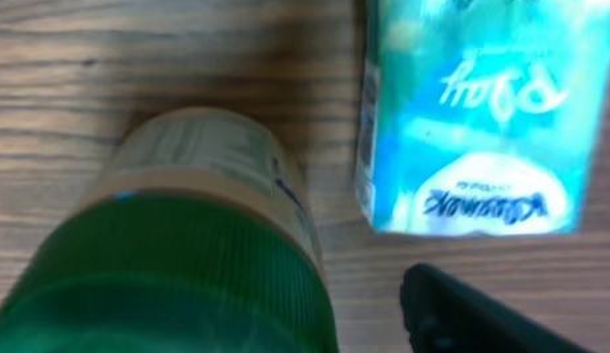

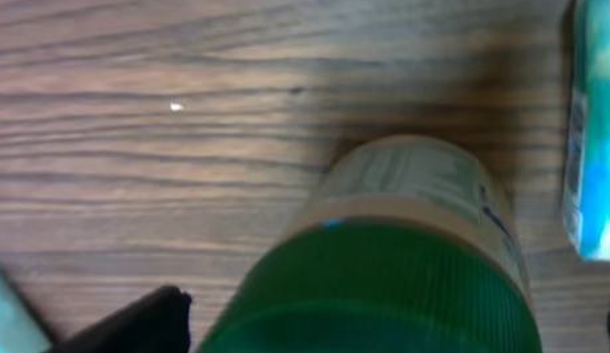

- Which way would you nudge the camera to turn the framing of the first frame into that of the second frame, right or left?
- left
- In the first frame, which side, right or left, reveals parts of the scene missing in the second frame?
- right
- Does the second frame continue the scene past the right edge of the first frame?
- no
